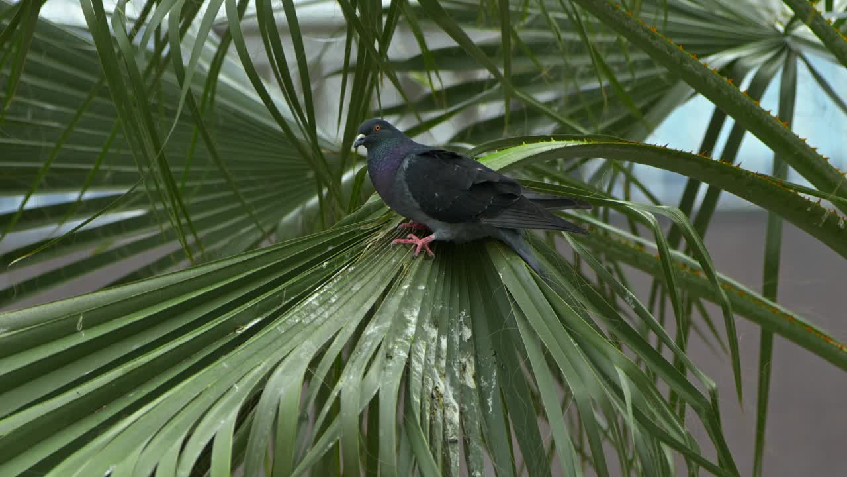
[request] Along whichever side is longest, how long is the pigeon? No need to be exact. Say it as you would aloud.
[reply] Thirty-one centimetres.
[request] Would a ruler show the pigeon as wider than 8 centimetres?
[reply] Yes.
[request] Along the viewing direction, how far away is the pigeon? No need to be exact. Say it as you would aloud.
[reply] One hundred twenty-eight centimetres.
